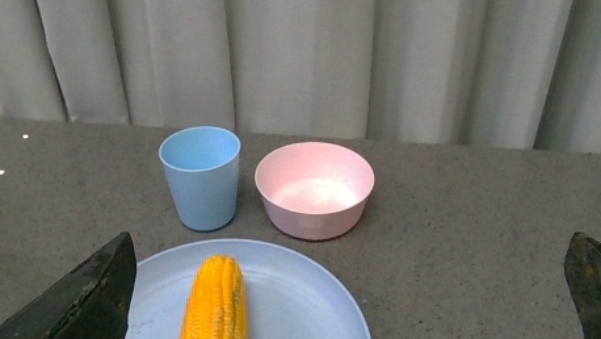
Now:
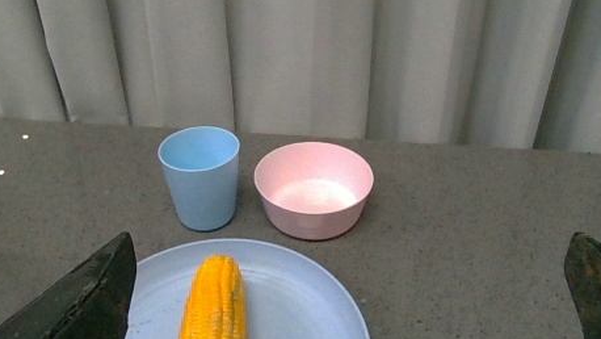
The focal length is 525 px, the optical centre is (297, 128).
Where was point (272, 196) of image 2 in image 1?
[273, 196]
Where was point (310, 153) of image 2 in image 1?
[311, 153]
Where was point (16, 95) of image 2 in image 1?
[16, 94]
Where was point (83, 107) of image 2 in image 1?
[83, 106]
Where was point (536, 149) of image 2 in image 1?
[536, 149]
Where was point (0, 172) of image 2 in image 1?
[0, 172]
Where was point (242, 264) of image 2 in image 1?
[243, 265]
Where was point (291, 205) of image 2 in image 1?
[292, 205]
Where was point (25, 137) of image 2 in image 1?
[25, 137]
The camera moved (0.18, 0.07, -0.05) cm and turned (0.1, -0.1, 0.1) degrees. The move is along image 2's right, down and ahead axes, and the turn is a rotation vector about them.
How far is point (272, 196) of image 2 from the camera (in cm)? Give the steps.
Match in image 1: (273, 196)
Lens distortion: small
Without the rotation = (273, 196) rotated by (-0.1, 0.1, -0.1) degrees = (274, 197)
Shift in x = 274 - 272 = 2 px, too small to triangulate
Depth by eye ≈ 54.4 cm
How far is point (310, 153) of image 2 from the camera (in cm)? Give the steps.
Match in image 1: (311, 153)
Lens distortion: small
Without the rotation = (311, 153) rotated by (-0.1, 0.1, -0.1) degrees = (312, 154)
Shift in x = 312 - 310 = 2 px, too small to triangulate
Depth by eye ≈ 57.0 cm
